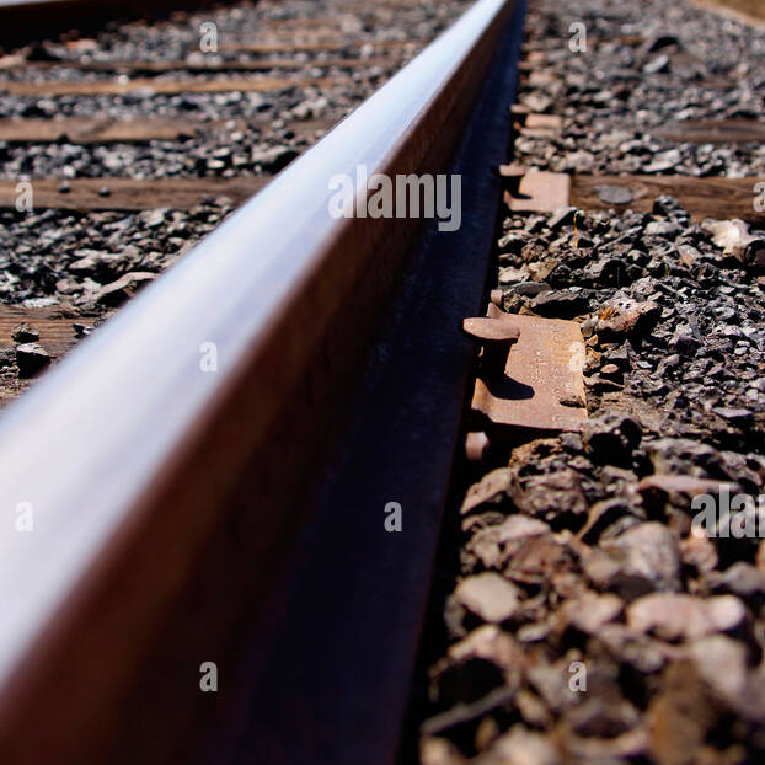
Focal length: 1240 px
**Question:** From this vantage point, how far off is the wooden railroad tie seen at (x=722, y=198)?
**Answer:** approximately 143.9 centimeters

